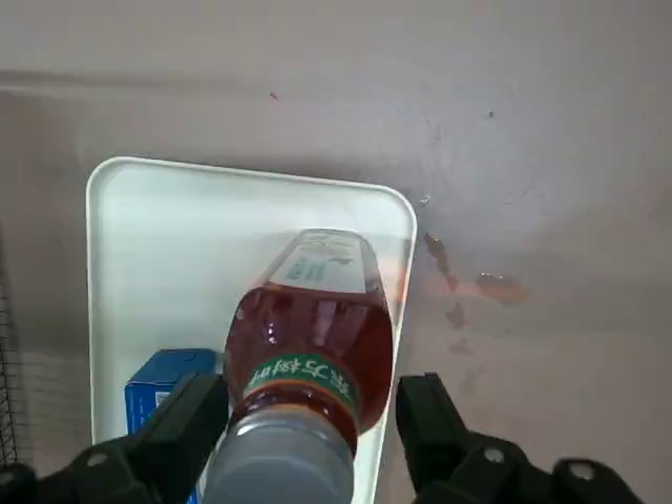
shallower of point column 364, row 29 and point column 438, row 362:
Point column 364, row 29.
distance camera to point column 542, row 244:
33 cm.
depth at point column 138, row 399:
30 cm.
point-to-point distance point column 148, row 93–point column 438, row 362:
33 cm.
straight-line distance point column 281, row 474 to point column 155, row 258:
29 cm.
